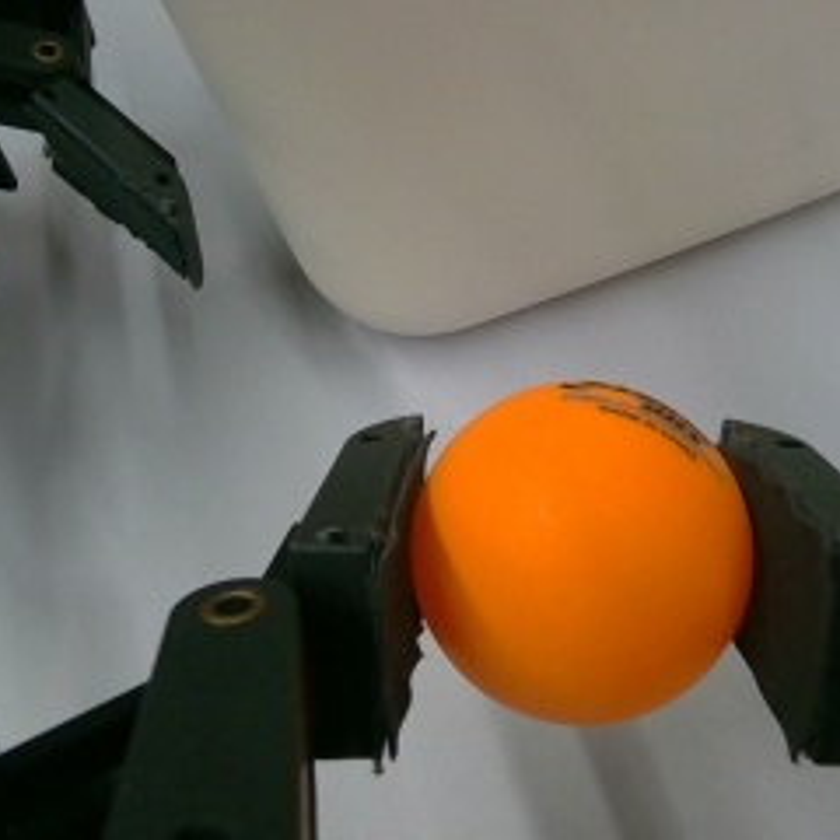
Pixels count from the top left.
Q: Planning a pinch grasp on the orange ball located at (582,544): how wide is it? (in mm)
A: About 33 millimetres, judging by the image.
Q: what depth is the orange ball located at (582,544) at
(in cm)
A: Estimated at 6.4 centimetres.
